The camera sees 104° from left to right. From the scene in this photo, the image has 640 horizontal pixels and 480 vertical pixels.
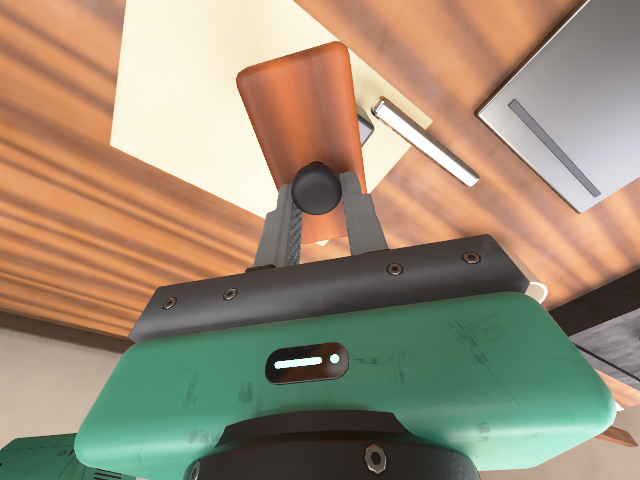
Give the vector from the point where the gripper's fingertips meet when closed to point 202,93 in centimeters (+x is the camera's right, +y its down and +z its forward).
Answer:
(-13.0, -13.1, 11.6)

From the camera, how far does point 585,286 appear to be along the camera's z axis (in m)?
0.52

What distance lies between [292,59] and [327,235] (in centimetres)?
11.1

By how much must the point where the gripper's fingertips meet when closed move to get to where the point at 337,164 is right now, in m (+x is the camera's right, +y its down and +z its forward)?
(0.011, -0.015, -0.007)

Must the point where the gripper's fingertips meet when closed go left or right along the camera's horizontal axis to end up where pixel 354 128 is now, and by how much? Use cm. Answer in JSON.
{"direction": "right", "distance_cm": 1.9}

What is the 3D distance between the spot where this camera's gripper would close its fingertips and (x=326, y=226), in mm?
33

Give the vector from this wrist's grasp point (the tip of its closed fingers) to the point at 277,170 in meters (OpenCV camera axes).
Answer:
(-0.027, -0.012, -0.005)

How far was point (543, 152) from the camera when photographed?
31.7cm

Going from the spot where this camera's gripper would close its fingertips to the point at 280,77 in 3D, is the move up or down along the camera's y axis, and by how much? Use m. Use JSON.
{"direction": "up", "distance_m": 0.050}

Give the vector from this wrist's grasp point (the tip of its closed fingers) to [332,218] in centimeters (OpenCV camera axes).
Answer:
(0.9, 1.6, 2.0)

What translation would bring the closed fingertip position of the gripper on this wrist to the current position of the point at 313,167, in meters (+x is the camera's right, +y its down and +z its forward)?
(-0.004, -0.006, -0.031)

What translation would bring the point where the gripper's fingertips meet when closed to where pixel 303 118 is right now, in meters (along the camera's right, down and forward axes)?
(-0.009, -0.035, -0.024)

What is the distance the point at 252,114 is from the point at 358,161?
66 mm

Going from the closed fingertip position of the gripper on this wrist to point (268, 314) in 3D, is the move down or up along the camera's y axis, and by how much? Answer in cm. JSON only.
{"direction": "down", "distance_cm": 5.2}

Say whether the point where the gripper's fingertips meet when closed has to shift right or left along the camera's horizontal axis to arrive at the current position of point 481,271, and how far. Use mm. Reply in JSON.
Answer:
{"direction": "right", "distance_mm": 42}

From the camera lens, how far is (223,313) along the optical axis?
7.3 centimetres

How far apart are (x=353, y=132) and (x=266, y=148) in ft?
0.17

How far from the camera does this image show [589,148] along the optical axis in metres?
0.32

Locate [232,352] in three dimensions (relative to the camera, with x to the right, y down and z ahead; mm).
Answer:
(-22, 28, 62)

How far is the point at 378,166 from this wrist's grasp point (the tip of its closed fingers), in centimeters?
20.4
